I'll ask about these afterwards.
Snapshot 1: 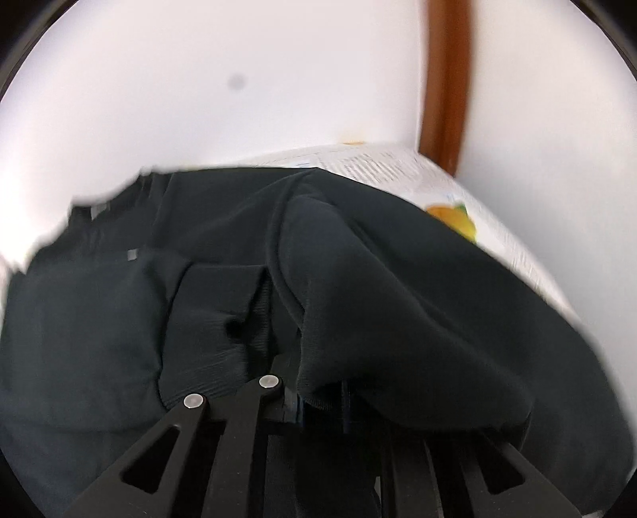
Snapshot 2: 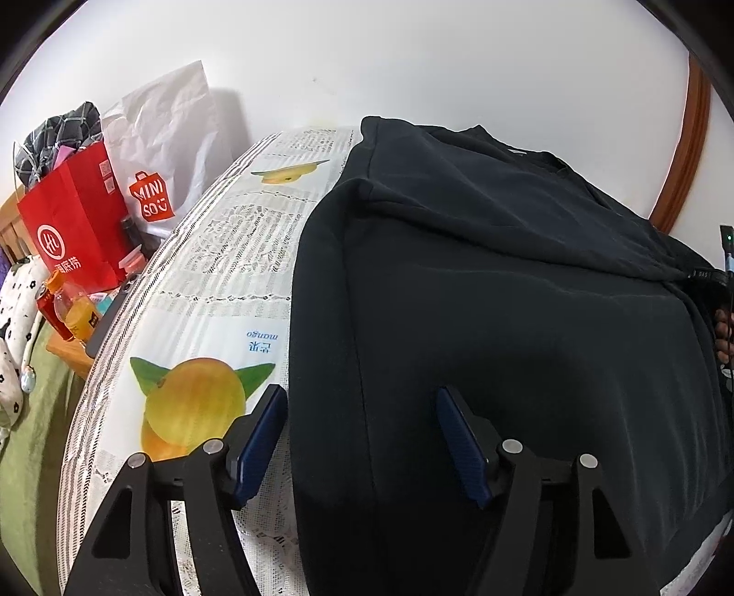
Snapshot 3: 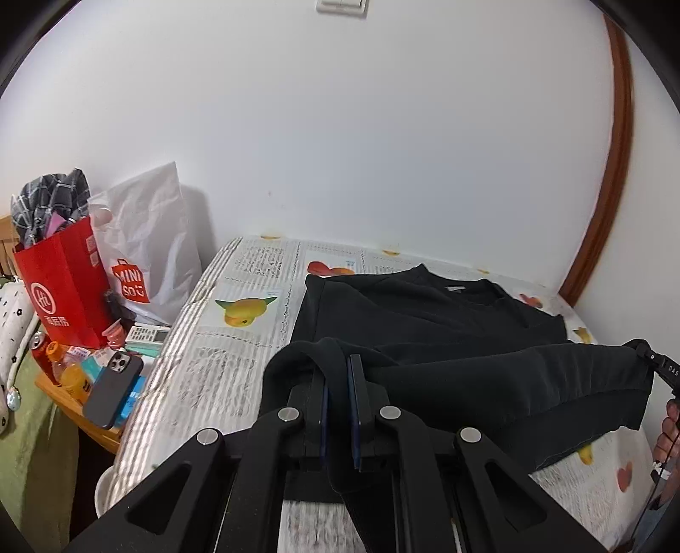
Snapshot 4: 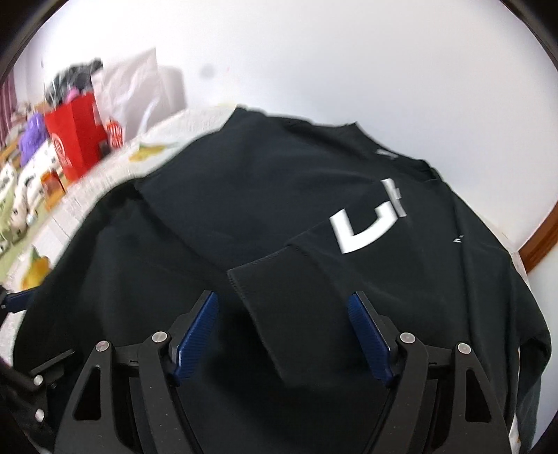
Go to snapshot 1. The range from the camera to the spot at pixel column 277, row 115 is 277 millimetres.
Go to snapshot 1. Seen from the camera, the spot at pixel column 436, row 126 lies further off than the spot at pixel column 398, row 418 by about 245 millimetres.
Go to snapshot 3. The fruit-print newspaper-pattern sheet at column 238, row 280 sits 385 millimetres from the camera.
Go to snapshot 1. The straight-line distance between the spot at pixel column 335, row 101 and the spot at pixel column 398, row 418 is 353 millimetres.
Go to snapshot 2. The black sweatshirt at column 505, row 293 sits 153 millimetres from the camera.
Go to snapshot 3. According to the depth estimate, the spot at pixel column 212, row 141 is 401 millimetres from the camera.
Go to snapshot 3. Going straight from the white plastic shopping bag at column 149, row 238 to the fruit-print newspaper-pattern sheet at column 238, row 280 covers 206 millimetres.
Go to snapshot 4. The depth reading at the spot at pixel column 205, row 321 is 96 millimetres.
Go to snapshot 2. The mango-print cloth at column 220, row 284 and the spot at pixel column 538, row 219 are 271 millimetres apart.
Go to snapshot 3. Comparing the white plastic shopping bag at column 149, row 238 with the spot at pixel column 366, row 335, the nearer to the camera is the spot at pixel column 366, row 335.
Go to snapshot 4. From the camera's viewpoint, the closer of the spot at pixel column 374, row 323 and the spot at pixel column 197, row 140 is the spot at pixel column 374, row 323.
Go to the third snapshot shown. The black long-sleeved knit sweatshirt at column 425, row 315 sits 367 millimetres from the camera.
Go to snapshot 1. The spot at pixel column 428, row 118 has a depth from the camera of 309 millimetres.
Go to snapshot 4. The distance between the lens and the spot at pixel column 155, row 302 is 132 millimetres.
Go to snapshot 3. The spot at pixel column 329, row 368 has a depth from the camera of 103 millimetres.
